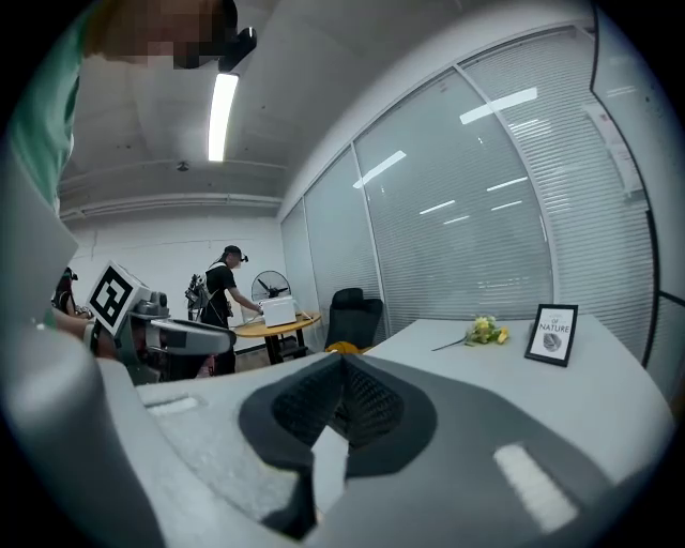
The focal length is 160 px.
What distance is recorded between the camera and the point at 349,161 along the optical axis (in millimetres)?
1436

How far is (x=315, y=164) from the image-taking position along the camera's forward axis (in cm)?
190.9

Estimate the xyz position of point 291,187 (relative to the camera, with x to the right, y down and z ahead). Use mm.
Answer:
(-891, -1468, 2507)

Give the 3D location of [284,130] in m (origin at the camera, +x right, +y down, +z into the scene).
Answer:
(-0.989, -2.384, 2.072)

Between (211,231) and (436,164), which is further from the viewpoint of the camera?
(211,231)

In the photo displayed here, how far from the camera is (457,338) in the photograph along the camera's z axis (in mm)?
632

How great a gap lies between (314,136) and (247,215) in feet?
6.362

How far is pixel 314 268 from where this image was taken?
214.4 centimetres

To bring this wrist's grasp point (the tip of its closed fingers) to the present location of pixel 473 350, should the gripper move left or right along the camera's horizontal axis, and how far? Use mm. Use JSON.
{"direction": "right", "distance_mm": 515}

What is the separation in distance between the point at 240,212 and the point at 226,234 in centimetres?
53.5

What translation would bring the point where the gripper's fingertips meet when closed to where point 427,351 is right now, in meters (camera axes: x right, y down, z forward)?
(0.361, 0.277, 0.498)

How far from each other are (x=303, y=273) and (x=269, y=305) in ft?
3.324

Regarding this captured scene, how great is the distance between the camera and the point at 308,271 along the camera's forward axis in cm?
227.5

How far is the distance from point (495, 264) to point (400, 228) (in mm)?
651

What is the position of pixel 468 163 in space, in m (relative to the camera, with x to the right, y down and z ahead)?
(0.716, -0.637, 0.687)

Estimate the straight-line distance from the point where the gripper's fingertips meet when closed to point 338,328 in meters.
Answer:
1.328

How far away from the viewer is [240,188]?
8.628 ft

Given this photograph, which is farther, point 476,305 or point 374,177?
point 374,177

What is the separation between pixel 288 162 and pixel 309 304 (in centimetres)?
258.0

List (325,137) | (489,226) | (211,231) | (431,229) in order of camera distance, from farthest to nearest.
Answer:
(211,231) → (325,137) → (431,229) → (489,226)

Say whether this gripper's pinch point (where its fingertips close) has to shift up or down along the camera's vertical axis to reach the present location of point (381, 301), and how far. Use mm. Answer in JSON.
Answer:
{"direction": "down", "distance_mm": 169}

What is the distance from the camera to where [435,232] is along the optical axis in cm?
92.3

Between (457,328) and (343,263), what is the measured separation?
118.1 centimetres

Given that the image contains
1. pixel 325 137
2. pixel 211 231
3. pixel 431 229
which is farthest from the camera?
pixel 211 231

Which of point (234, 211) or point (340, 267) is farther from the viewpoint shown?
point (234, 211)

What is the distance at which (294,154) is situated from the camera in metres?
2.346

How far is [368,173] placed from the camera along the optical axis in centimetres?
127.8
